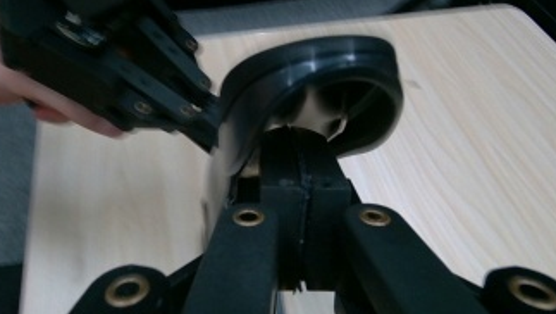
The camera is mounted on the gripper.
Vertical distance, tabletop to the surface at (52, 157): 0.0 inches.
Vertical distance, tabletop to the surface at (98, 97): 6.1 inches.
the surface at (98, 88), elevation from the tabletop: 6.3 inches.
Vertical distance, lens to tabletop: 11.4 inches.
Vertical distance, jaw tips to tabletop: 7.7 inches.
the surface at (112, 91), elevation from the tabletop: 6.3 inches.
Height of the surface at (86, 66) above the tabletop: 6.7 inches.
